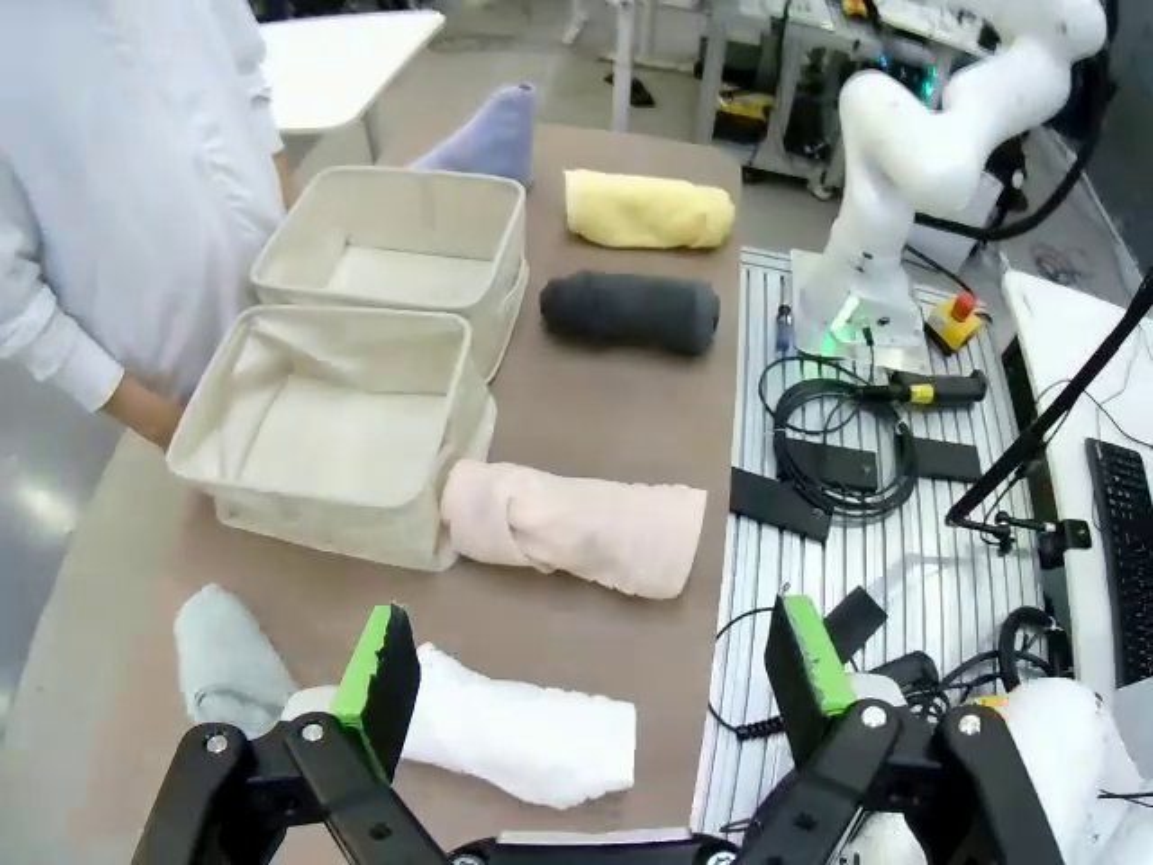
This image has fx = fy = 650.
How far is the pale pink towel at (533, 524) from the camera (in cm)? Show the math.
Real size: about 23.6 cm
Edge pixels: (441, 513), (695, 545)
Size in the image = sqrt((695 - 441)^2 + (545 - 513)^2) = 256 px
Depth = focal length * real size / size in the image = 650 * 23.6 / 256 = 59.9 cm
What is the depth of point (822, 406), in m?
0.925
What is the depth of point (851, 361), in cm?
96.1
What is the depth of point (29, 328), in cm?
50.8
